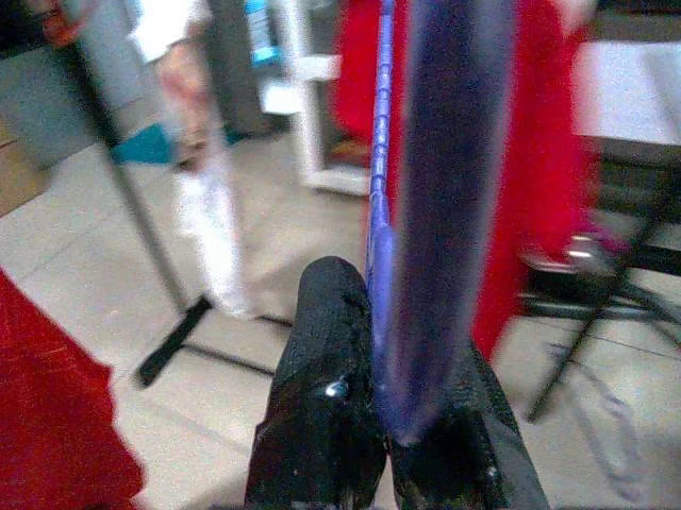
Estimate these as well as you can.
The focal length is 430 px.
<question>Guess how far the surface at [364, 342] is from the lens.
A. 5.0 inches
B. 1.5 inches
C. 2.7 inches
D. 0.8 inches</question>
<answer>C</answer>
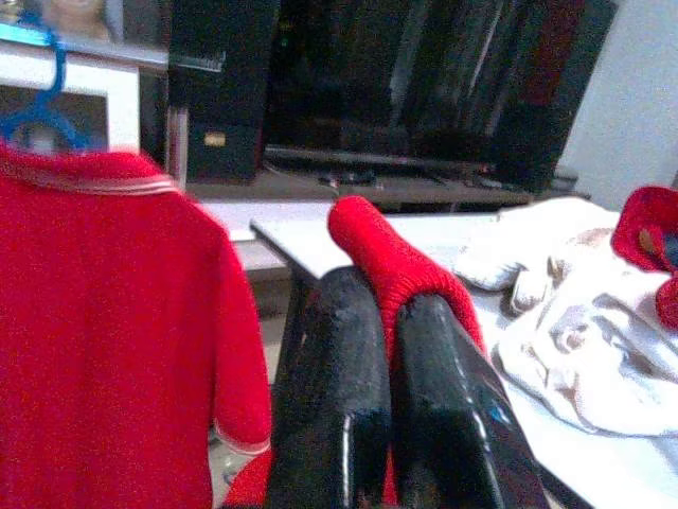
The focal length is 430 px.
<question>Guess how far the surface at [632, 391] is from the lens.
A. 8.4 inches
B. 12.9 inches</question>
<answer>B</answer>
